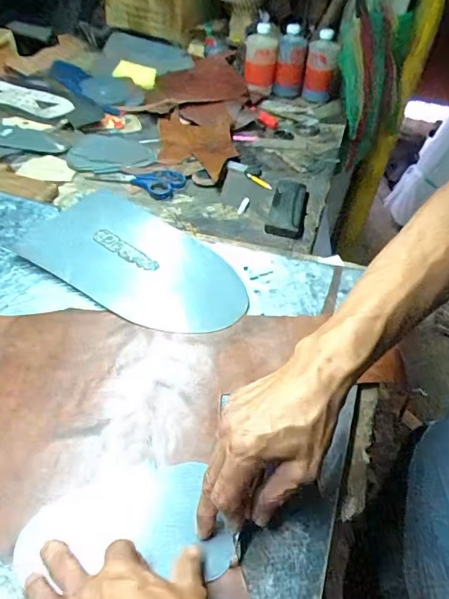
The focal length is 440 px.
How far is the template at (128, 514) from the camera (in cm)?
36.2
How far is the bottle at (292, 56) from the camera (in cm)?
107.6
